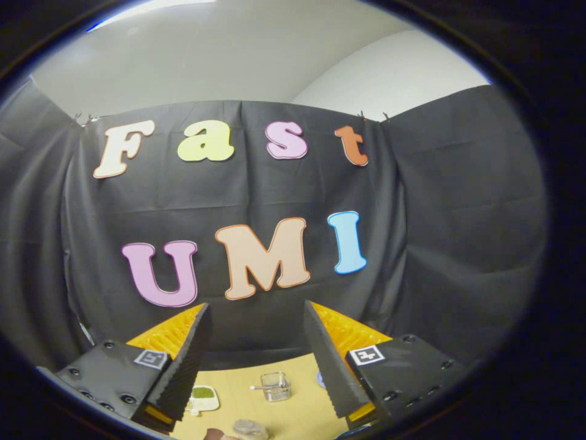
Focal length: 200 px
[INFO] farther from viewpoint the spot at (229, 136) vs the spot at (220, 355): the spot at (229, 136)
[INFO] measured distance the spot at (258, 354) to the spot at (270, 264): 45.2cm
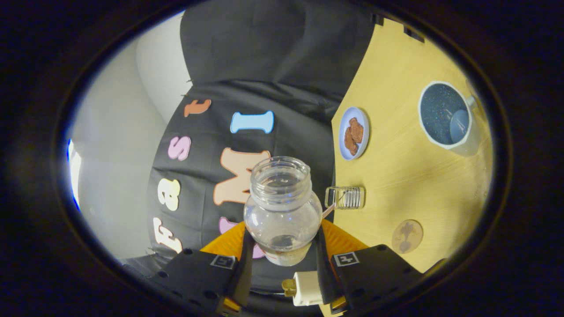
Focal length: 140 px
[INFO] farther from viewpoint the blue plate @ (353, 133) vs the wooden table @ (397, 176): the blue plate
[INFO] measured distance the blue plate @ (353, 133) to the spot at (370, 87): 19.8cm
